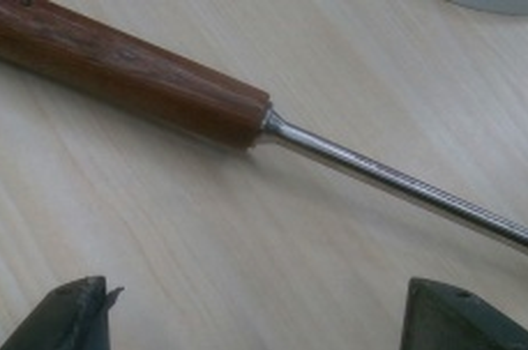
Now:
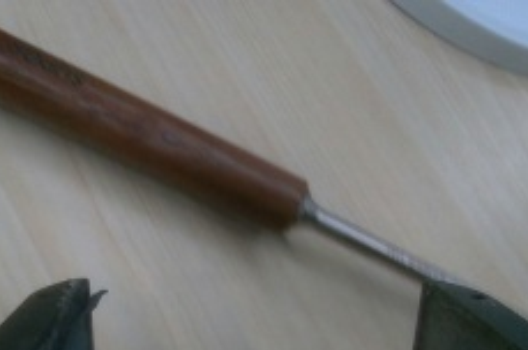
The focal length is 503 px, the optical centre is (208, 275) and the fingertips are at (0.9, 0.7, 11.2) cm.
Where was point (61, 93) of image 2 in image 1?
[10, 14]
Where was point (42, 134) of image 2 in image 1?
out of view
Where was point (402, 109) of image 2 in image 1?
[357, 38]
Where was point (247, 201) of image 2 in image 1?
[209, 117]
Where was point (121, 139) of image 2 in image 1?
[76, 59]
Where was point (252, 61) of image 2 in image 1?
out of view
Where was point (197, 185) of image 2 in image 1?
[157, 107]
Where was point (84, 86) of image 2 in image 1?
[31, 6]
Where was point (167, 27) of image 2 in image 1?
out of view
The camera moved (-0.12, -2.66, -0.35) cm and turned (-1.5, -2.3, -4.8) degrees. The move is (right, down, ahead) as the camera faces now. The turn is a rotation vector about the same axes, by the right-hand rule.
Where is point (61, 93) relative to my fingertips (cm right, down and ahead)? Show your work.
Same point in image 1: (10, 14)
Lens distortion: small
With the camera's turn undone = (10, 14) rotated by (1.5, 2.3, 4.8) degrees = (53, -14)
Shift in y = -14 - 93 = -107 px
Pixels from centre = -14 - 275 = -289 px
Depth = (focal length · move down - pixels from centre · move ahead) / shift = (503 · (-2.66) - (-289) · (-0.35)) / (-107) = (-1337.98 - 101.15) / (-107) = -1439.13 / (-107) = 13.4 cm
Right of the camera = (x - centre x) · depth / focal length = (61 - 208) · 13.4 / 503 = -3.9 cm
Down from the camera = (y - centre y) · depth / focal length = (93 - 275) · 13.4 / 503 = -4.8 cm
From the fingertips = (right, down, depth) - fingertips = (-3.9, -4.8, 13.4) - (0.9, 0.7, 11.2) = (-4.8, -5.5, 2.2) cm
Between the fingers? no
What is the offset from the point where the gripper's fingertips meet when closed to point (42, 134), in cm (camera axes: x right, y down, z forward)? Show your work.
Same point in image 1: out of view, so can't triangulate
Depth by eye ≈ 14.5 cm
Right of the camera = (x - centre x) · depth / focal length = (42 - 208) · 14.5 / 503 = -4.8 cm
Down from the camera = (y - centre y) · depth / focal length = (134 - 275) · 14.5 / 503 = -4.1 cm
From the fingertips = (right, down, depth) - fingertips = (-4.8, -4.1, 14.5) - (0.9, 0.7, 11.2) = (-5.7, -4.8, 3.3) cm
Between the fingers? no
